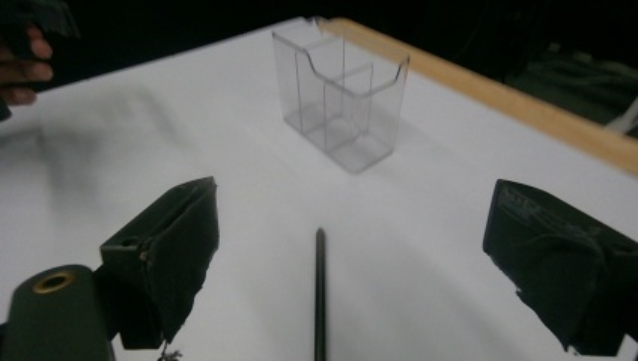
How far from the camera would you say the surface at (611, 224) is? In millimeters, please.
Somewhere near 268 millimeters.
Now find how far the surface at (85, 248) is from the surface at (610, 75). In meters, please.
Straight line: 2.217 meters.
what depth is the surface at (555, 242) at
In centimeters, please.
The camera is 6.6 centimeters from the surface at (555, 242).
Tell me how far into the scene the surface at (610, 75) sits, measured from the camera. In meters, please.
I'd say 1.627 meters.
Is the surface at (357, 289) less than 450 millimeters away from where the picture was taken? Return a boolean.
true
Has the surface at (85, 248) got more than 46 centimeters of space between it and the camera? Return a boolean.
false
